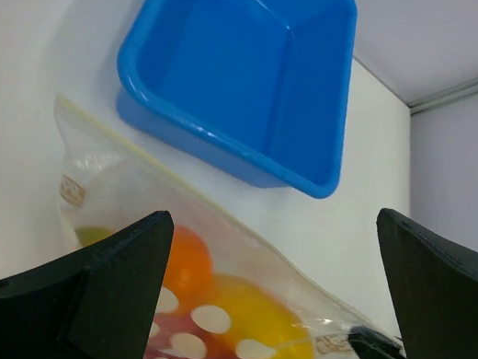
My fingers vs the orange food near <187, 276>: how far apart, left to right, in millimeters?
left: 58

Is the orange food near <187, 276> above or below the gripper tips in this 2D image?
Below

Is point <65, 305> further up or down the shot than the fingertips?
Down

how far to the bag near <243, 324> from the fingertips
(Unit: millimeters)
137

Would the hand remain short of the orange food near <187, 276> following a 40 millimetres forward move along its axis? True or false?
False

